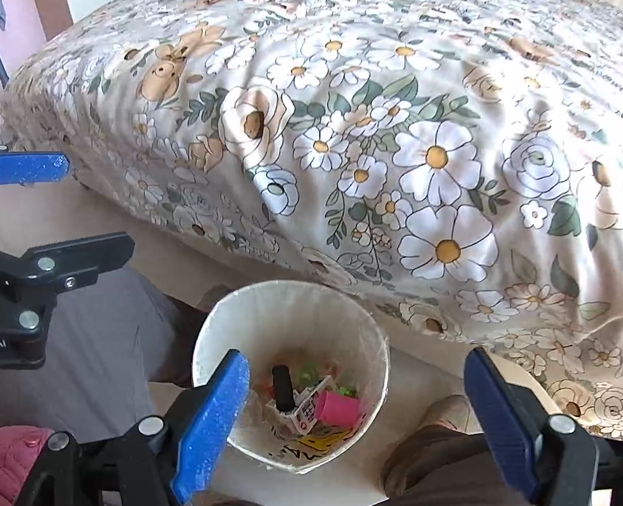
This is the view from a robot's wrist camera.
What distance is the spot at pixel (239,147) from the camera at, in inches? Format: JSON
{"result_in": 12.9}
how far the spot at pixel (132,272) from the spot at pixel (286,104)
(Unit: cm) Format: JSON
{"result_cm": 27.5}
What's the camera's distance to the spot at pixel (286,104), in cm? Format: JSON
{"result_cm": 31.4}
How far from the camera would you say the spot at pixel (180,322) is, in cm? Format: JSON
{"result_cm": 47.5}
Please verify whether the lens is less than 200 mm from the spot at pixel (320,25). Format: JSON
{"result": false}
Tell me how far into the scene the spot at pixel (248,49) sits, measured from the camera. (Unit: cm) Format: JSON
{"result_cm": 35.4}
